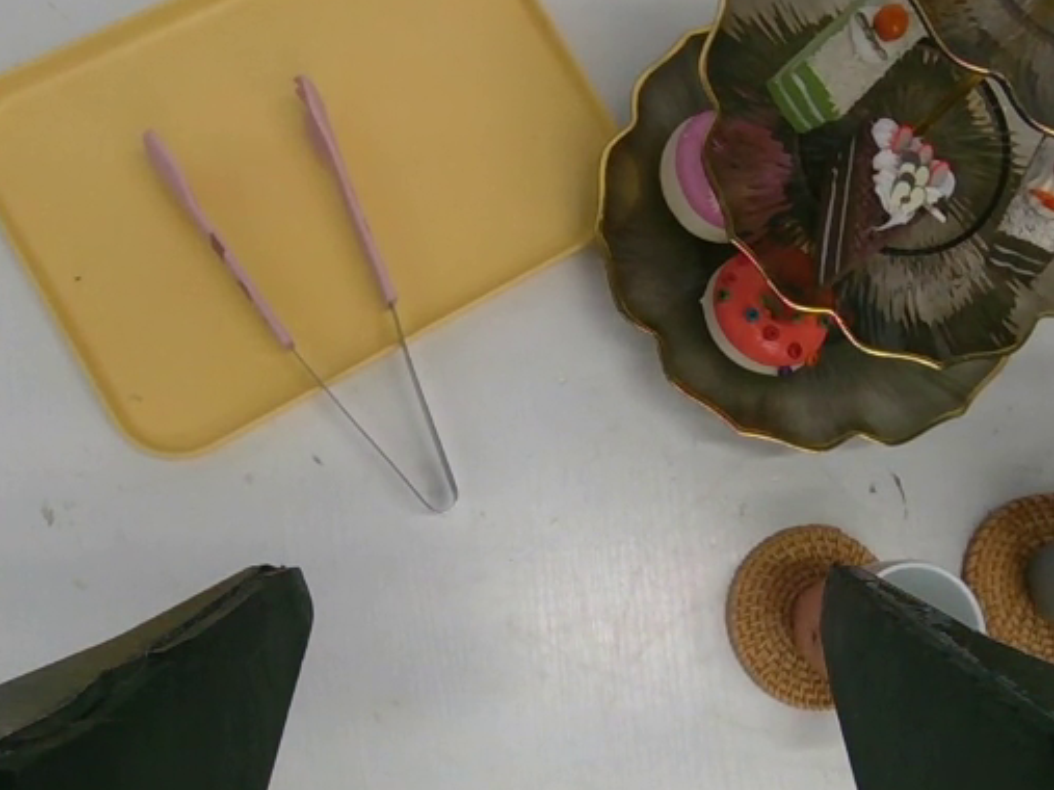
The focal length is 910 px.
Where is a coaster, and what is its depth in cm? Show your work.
Location: (791, 560)
Endpoints: (767, 694), (816, 526)
Size in the image = sqrt((816 - 767)^2 + (694 - 526)^2) = 175 px
Actual size: about 9.5 cm
Distance = focal length * actual size / size in the image = 910 * 9.5 / 175 = 49.4 cm
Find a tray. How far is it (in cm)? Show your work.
Location: (472, 117)
Endpoints: (43, 295), (547, 22)
Size in the image = sqrt((547 - 43)^2 + (295 - 22)^2) = 573 px
Actual size: about 30.8 cm
Distance = focal length * actual size / size in the image = 910 * 30.8 / 573 = 48.9 cm
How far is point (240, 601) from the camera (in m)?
0.124
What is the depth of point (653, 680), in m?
0.477
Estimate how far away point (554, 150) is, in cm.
49.9
